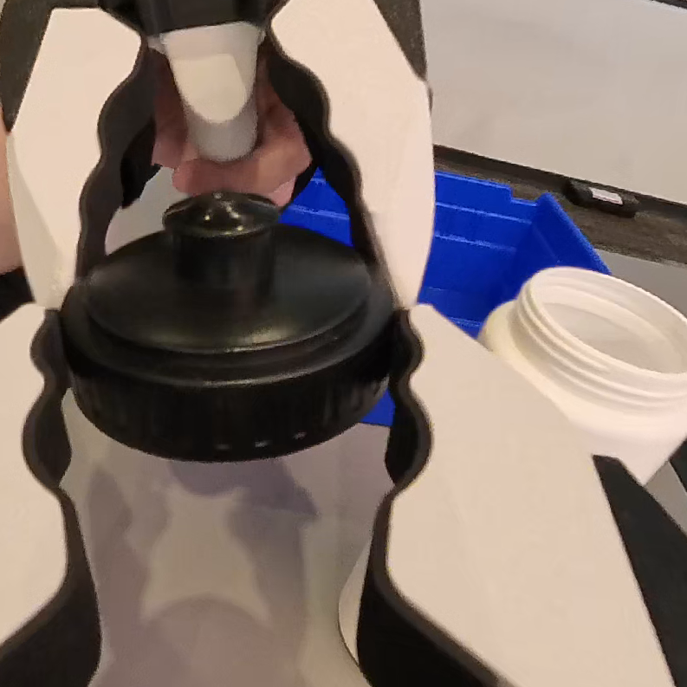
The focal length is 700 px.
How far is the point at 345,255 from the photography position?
136 millimetres

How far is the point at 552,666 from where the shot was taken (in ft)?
0.23

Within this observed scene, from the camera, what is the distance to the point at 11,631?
0.06m

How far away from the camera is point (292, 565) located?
0.37 meters

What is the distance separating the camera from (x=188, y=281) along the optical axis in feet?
0.40

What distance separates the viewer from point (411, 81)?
16.5cm
